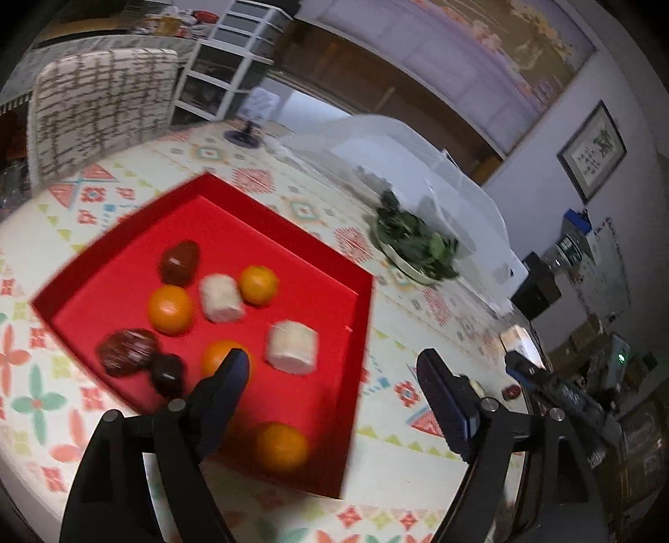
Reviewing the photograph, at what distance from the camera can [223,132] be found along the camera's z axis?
408 mm

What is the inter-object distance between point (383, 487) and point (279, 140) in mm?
569

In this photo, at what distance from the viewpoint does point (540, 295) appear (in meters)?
1.359

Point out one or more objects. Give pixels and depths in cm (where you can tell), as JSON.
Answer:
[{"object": "patterned chair", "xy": [100, 108]}, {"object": "red tray", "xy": [126, 233], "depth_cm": 16.1}, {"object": "clear dome cover", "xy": [418, 154]}]

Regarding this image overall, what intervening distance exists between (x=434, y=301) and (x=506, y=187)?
54.56 inches

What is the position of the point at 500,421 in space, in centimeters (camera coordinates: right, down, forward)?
(5.4, 4.5, 6.1)

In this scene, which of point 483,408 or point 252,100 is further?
point 252,100

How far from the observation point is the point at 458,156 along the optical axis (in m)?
1.337

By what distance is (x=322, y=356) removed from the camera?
226 mm

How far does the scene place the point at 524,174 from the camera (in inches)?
46.31

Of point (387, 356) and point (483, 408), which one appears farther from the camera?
point (387, 356)

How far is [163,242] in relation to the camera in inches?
7.81

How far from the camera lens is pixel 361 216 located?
1.566 ft

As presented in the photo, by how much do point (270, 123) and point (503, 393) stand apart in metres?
0.810

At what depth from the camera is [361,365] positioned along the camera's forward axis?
0.201 metres

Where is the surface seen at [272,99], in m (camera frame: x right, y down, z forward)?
(-0.114, -0.339, 0.380)

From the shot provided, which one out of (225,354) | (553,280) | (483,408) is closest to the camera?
(483,408)

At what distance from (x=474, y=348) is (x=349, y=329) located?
0.294 meters
